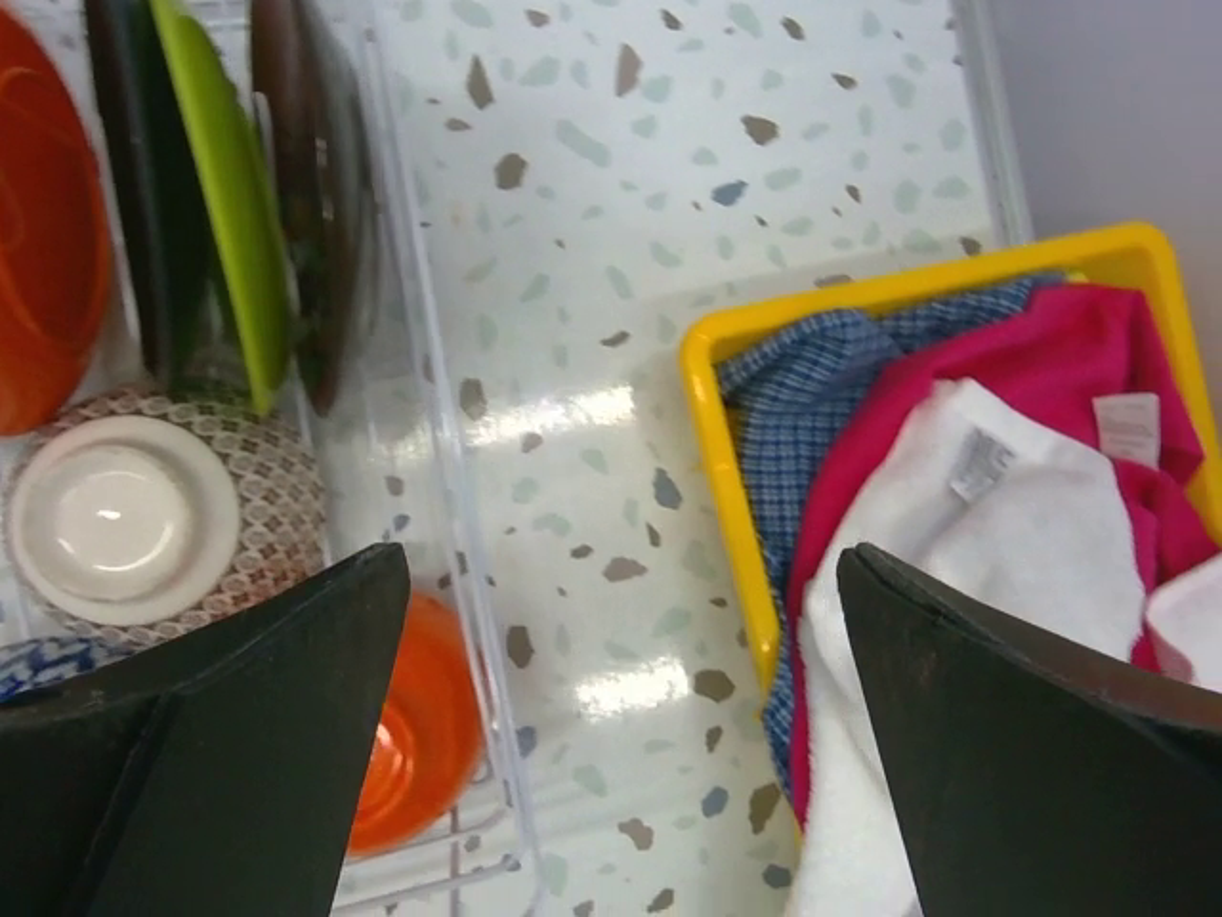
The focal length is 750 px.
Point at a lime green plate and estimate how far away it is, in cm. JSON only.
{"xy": [222, 138], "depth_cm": 21.1}
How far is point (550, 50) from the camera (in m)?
0.37
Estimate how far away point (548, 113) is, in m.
0.37
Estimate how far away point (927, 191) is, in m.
0.40
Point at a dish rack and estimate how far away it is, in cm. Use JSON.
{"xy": [388, 447], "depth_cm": 35.1}
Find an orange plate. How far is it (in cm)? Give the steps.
Location: (426, 746)
Edge pixels: (403, 840), (459, 623)
Size in pixels = sqrt((459 - 403)**2 + (840 - 623)**2) = 224 px
Actual size ~ 8.3 cm
Depth = focal length * actual size / size in pixels = 750 * 8.3 / 224 = 27.8 cm
